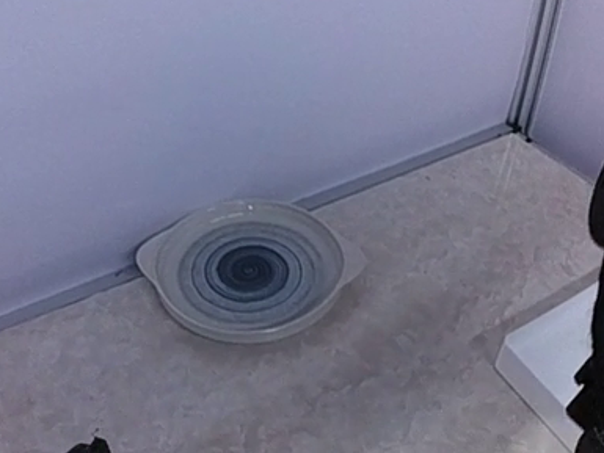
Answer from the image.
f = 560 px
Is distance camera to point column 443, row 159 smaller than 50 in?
yep

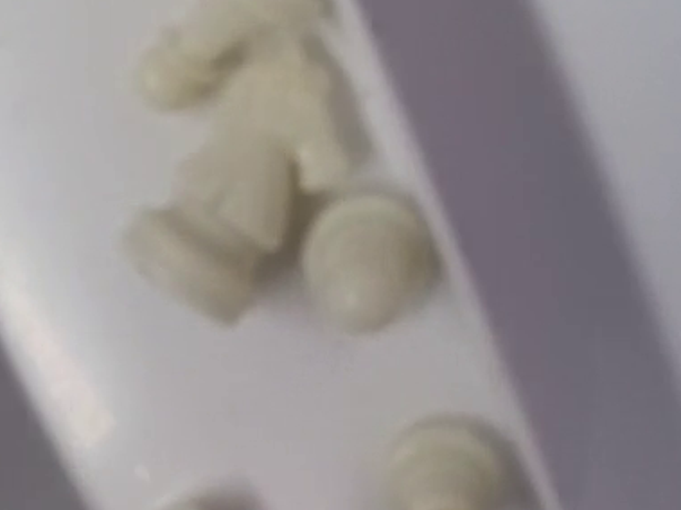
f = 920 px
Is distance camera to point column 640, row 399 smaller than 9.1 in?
yep

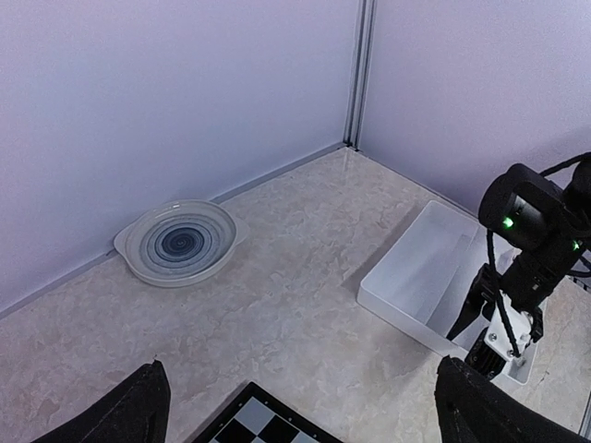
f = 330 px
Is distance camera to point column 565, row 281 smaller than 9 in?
nope

